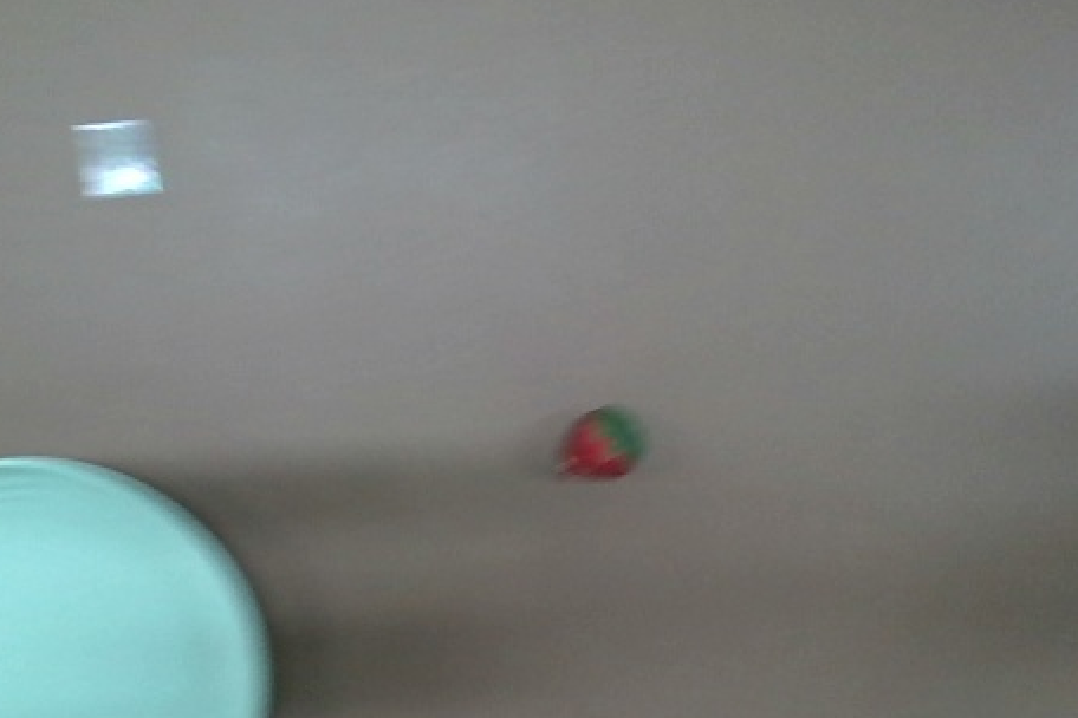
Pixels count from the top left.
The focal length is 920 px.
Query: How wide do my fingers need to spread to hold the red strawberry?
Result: Roughly 0.037 m.
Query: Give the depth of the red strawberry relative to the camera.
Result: That's 0.402 m.
